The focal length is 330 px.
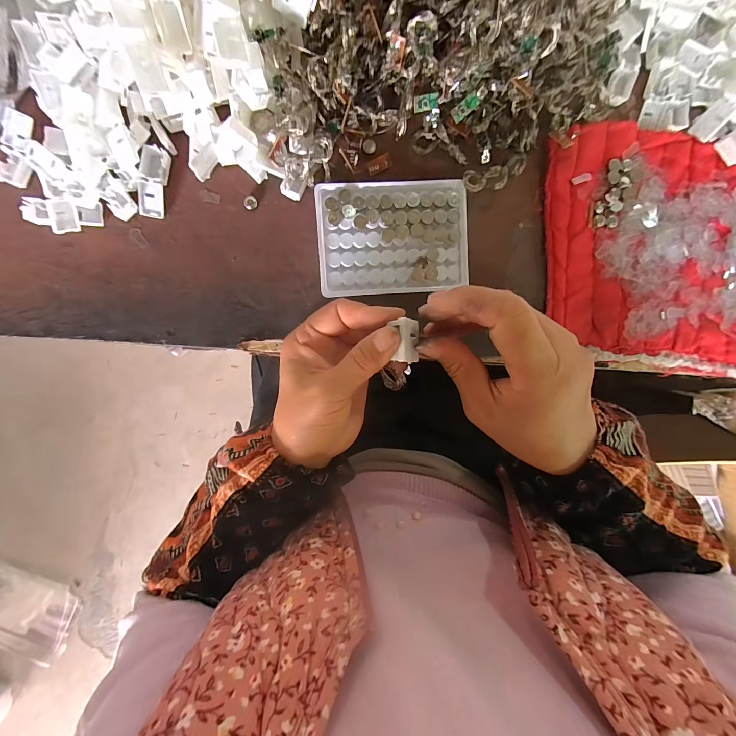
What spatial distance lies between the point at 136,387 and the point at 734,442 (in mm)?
1426

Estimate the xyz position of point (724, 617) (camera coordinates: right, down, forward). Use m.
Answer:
(0.234, 0.164, 0.217)

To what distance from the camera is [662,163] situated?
0.307 metres

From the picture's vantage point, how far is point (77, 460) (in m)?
1.015

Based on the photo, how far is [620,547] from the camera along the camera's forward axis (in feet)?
0.777

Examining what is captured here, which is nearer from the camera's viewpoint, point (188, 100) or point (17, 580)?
point (188, 100)

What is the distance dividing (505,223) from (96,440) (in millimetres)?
1234

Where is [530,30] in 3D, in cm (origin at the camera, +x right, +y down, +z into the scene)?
(12.0, -25.0, 24.5)

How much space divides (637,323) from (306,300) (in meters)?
0.317

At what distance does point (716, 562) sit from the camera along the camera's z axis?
242mm

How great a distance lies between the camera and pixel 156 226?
0.291 m

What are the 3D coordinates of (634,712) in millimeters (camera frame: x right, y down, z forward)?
(116, 150, 144)

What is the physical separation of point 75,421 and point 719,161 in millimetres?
1442

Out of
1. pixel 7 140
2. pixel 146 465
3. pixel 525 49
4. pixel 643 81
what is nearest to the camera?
pixel 525 49

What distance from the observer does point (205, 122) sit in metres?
0.265

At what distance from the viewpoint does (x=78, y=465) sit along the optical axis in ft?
3.337

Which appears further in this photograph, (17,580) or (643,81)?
(17,580)

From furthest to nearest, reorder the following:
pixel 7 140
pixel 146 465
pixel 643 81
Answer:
pixel 146 465, pixel 643 81, pixel 7 140

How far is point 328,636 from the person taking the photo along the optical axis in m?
0.176

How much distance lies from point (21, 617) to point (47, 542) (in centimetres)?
30.5

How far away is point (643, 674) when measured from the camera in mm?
152

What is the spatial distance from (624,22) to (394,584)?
0.486 m

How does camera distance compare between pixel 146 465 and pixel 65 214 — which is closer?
pixel 65 214
